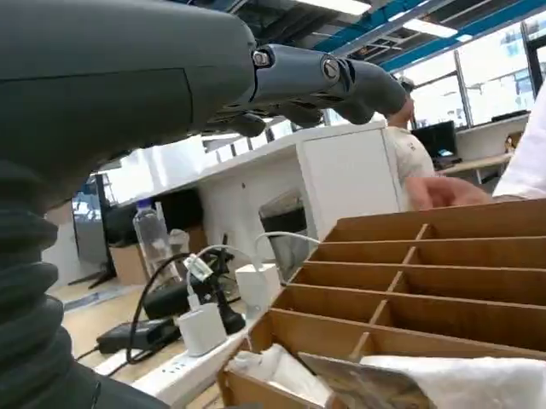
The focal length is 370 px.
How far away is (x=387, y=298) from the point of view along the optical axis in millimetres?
216

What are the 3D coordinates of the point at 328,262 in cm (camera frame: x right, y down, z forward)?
(4.3, 4.5, 28.0)

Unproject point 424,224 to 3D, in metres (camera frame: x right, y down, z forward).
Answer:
(0.114, 0.015, 0.265)

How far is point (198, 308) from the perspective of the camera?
1.304 feet

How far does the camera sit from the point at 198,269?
433 millimetres

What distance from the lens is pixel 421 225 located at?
26.7cm

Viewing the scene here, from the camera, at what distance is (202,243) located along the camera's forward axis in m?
1.10

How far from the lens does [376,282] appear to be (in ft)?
0.81

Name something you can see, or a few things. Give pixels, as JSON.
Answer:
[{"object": "card", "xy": [363, 384]}, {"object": "box", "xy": [486, 282]}]

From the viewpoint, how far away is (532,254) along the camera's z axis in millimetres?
195

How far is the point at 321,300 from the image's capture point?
25.9 cm
